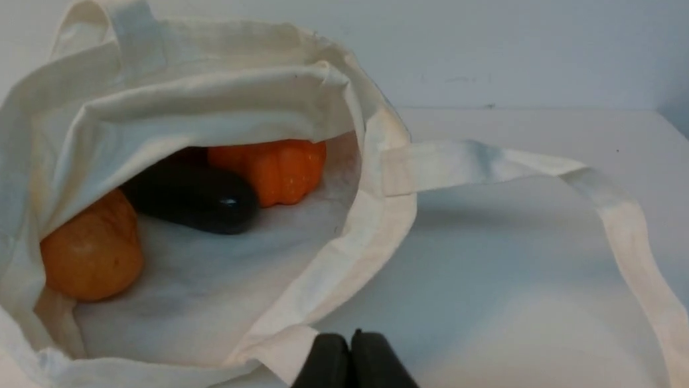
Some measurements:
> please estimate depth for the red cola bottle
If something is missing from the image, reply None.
None
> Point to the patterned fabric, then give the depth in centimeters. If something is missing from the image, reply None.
None
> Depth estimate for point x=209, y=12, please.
I'd estimate 51.5 centimeters.
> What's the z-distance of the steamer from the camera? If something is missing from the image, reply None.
None
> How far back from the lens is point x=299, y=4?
Around 51.8 centimeters.
